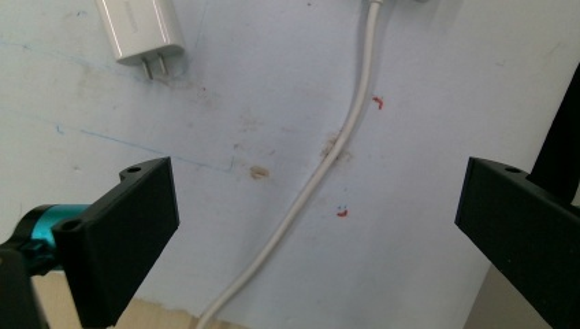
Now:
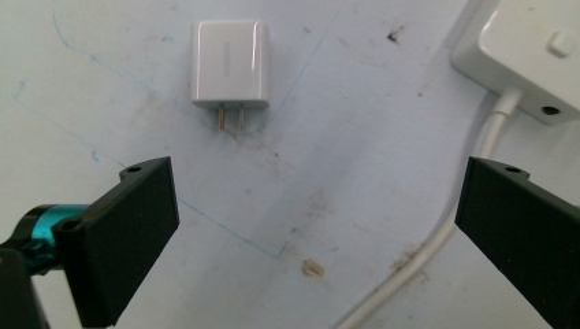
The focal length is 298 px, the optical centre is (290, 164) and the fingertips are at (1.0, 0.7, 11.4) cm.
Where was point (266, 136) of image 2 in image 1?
[191, 76]
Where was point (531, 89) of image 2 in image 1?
out of view
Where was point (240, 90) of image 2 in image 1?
[152, 41]
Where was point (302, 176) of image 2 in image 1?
[230, 100]
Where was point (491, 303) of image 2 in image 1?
[406, 162]
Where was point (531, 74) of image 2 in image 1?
out of view
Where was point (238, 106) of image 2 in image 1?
[157, 55]
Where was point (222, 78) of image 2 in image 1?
[133, 35]
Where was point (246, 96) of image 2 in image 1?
[158, 44]
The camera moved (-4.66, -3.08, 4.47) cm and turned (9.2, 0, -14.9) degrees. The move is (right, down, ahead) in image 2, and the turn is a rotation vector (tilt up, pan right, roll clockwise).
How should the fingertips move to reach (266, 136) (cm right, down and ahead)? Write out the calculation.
In image 1: (191, 76)
Lens distortion: small
With the camera's turn undone = (191, 76) rotated by (-9.2, 0, 14.9) degrees = (214, 104)
Disparity in x = 214 - 266 = -52 px
Pixels from centre = 214 - 290 = -76 px
Depth = (focal length * move right - pixels from centre * move ahead) / disparity = (298 * (-4.66) - (-76) * 4.47) / (-52) = (-1388.68 - (-339.72)) / (-52) = -1048.96 / (-52) = 20.2 cm
Right of the camera = (x - centre x) * depth / focal length = (266 - 290) * 20.2 / 298 = -1.6 cm
Down from the camera = (y - centre y) * depth / focal length = (136 - 164) * 20.2 / 298 = -1.9 cm
Offset = (right, down, depth) - fingertips = (-1.6, -1.9, 20.2) - (1.0, 0.7, 11.4) = (-2.6, -2.6, 8.8) cm
Between the fingers? no
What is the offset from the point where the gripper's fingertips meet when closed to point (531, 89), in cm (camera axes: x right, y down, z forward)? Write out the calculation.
In image 1: out of view, so can't triangulate
Depth by eye: about 17.6 cm
Right of the camera: about 14.4 cm
Down from the camera: about -4.5 cm
Offset = (right, down, depth) - fingertips = (14.4, -4.5, 17.6) - (1.0, 0.7, 11.4) = (13.4, -5.2, 6.2) cm
Between the fingers? no
